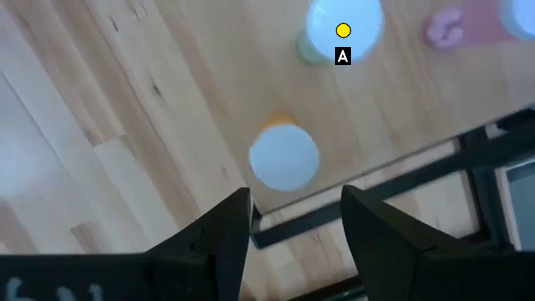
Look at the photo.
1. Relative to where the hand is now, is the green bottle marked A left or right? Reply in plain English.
Easy: right.
